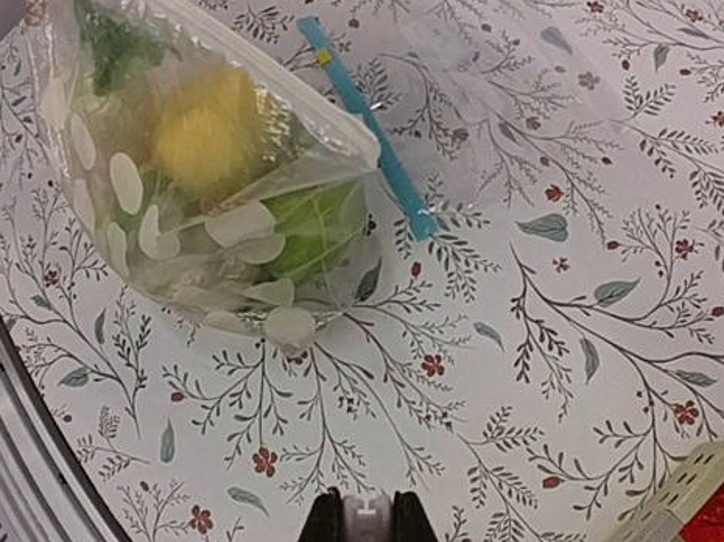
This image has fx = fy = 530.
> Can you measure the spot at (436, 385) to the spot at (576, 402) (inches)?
approx 3.4 in
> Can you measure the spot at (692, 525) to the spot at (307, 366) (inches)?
approx 9.8 in
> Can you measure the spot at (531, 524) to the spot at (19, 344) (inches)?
approx 16.3 in
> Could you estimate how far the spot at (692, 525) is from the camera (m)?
The depth is 0.225 m.
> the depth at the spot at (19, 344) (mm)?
388 mm, roughly.
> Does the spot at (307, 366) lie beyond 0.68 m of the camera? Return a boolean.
False
